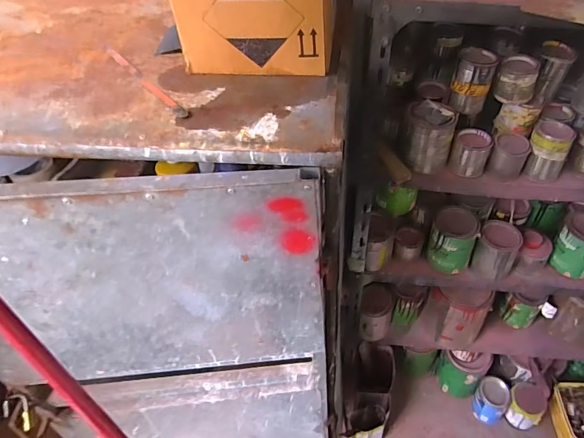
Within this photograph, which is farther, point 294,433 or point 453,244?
point 294,433

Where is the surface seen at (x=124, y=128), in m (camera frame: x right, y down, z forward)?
(-0.198, -0.112, 0.530)

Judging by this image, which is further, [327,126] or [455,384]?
[455,384]

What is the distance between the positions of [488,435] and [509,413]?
0.104 metres

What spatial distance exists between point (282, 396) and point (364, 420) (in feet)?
1.922

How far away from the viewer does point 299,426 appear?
3.341 feet

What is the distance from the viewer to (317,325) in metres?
0.717

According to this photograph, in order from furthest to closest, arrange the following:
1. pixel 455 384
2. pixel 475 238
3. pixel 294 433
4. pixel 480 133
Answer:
pixel 455 384
pixel 294 433
pixel 475 238
pixel 480 133

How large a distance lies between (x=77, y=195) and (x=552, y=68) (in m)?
0.854

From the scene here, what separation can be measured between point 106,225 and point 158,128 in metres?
0.134

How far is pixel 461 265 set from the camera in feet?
3.216

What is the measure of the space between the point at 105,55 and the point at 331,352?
655 mm

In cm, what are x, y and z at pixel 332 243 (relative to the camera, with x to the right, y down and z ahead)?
(6.2, 3.3, 60.1)

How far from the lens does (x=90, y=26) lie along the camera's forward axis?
79.7cm

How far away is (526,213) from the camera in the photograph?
3.312ft

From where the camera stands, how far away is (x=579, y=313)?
3.523 feet

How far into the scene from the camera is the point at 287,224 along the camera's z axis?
54.5 cm

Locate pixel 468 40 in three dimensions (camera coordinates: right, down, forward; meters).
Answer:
(0.391, -0.397, 0.843)

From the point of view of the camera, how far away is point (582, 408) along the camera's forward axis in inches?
51.97

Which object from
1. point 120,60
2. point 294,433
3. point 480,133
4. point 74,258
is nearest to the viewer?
point 74,258

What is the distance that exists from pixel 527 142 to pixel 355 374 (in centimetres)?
97.2

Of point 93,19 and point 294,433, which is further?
point 294,433

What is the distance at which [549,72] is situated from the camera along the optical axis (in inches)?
29.89
